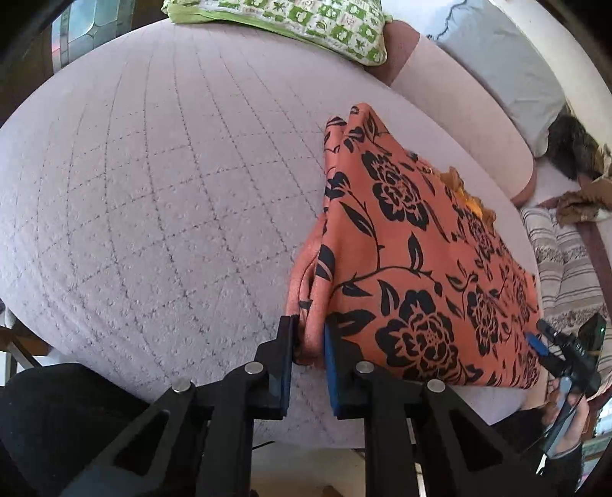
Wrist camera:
<question>Depth-wise, which is further back, point (493, 333) or the round pale quilted bed at (153, 191)?
A. point (493, 333)
B. the round pale quilted bed at (153, 191)</question>
<answer>A.</answer>
<question>What is the depth value of point (221, 235)?
A. 13.6 centimeters
B. 20.5 centimeters</question>
<answer>A.</answer>
<question>nearer the camera? point (426, 86) or point (324, 78)
A. point (426, 86)
B. point (324, 78)</question>
<answer>B.</answer>
<question>the depth at point (368, 80)?
A. 37.9 centimeters
B. 75.2 centimeters
C. 53.4 centimeters
D. 105.9 centimeters</question>
<answer>A.</answer>
<question>Distance of point (438, 134) from the lens?
A. 22.7 centimeters
B. 42.3 centimeters</question>
<answer>B.</answer>
